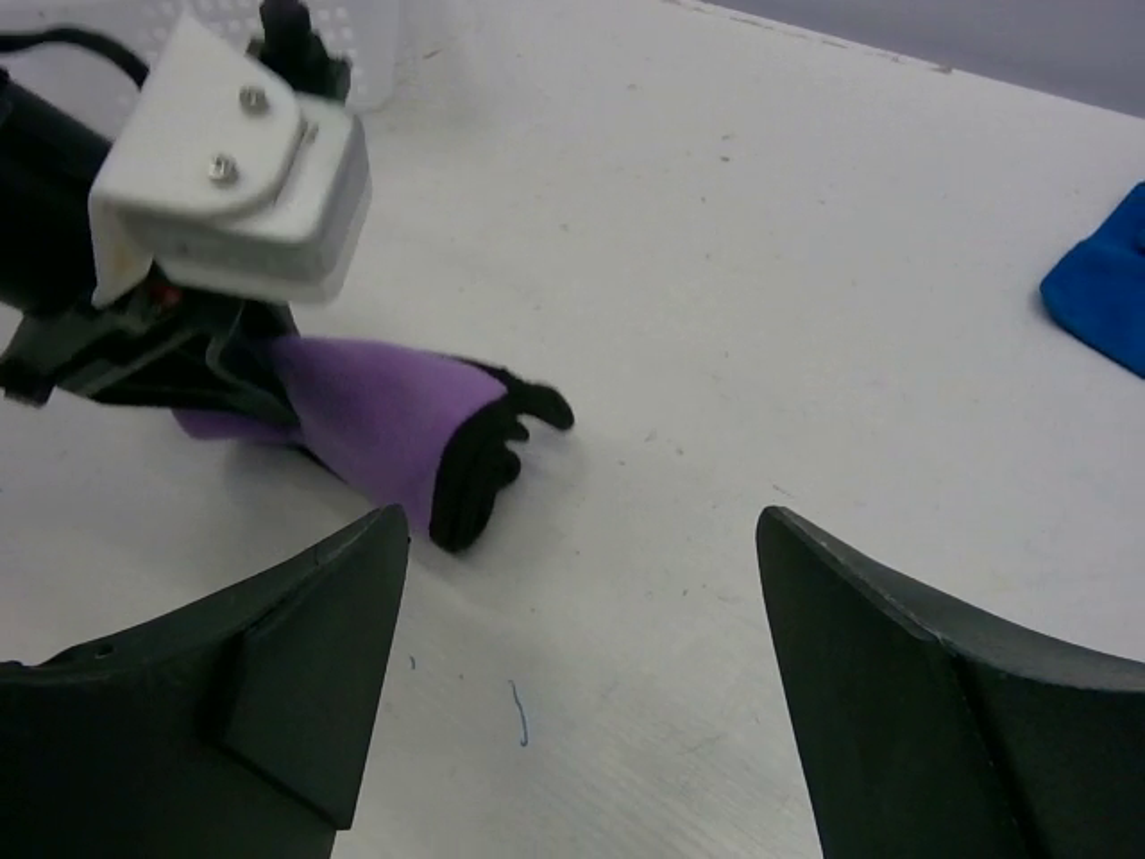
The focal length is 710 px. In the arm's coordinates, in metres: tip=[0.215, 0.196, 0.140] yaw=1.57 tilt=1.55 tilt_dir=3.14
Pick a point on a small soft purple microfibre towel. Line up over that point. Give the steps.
Small soft purple microfibre towel: pixel (380, 407)
Where the gripper would land: (589, 717)
Gap right in the picture ≈ -0.073 m
Gap up in the picture ≈ 0.087 m
Picture right, in the arm's axes = (cos(yaw), sin(yaw)) = (cos(1.57), sin(1.57)) = (0.001, 1.000)
Picture up, in the arm's axes = (-sin(yaw), cos(yaw)) = (-1.000, 0.001)
Move = gap right × picture right + gap up × picture up = -0.073 × (0.001, 1.000) + 0.087 × (-1.000, 0.001) = (-0.087, -0.073) m
Goal = tip + move = (0.215, 0.196) + (-0.087, -0.073) = (0.128, 0.123) m
Length of the move = √((-0.087)² + (-0.073)²) = 0.114 m
Lined up to begin with (within 0.02 m)? 0.114 ≥ 0.02, so no
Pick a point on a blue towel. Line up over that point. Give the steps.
Blue towel: pixel (1095, 290)
Where the gripper would land: (589, 717)
Gap right in the picture ≈ 0.273 m
Gap up in the picture ≈ 0.216 m
Picture right, in the arm's axes = (cos(yaw), sin(yaw)) = (cos(1.57), sin(1.57)) = (0.001, 1.000)
Picture up, in the arm's axes = (-sin(yaw), cos(yaw)) = (-1.000, 0.001)
Move = gap right × picture right + gap up × picture up = 0.273 × (0.001, 1.000) + 0.216 × (-1.000, 0.001) = (-0.216, 0.273) m
Goal = tip + move = (0.215, 0.196) + (-0.216, 0.273) = (-0.001, 0.469) m
Length of the move = √((-0.216)² + 0.273²) = 0.348 m
Lined up to begin with (within 0.02 m)? 0.348 ≥ 0.02, so no
